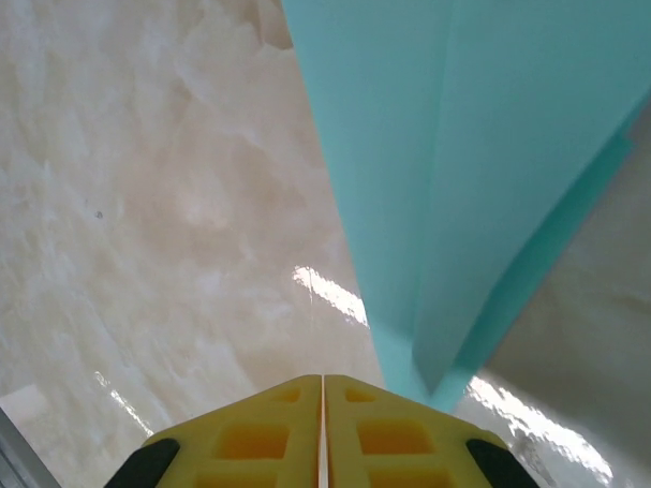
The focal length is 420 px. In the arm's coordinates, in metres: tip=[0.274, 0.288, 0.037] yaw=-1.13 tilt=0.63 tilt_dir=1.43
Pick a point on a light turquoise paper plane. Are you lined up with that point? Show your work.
Light turquoise paper plane: pixel (475, 95)
Going straight down, the gripper lands at: (377, 351)
Offset right in the image ≈ 0.024 m
Offset up in the image ≈ 0.066 m
Image right, in the arm's axes = (cos(yaw), sin(yaw)) = (cos(-1.13), sin(-1.13)) = (0.427, -0.904)
Image up, in the arm's axes = (-sin(yaw), cos(yaw)) = (0.904, 0.427)
Move = offset right × image right + offset up × image up = 0.024 × (0.427, -0.904) + 0.066 × (0.904, 0.427) = (0.070, 0.006) m
Target = tip + move = (0.274, 0.288) + (0.070, 0.006) = (0.344, 0.294) m
Distance to move = √(0.070² + 0.006²) = 0.070 m
Lined up (within 0.02 m)? 0.070 ≥ 0.02, so no
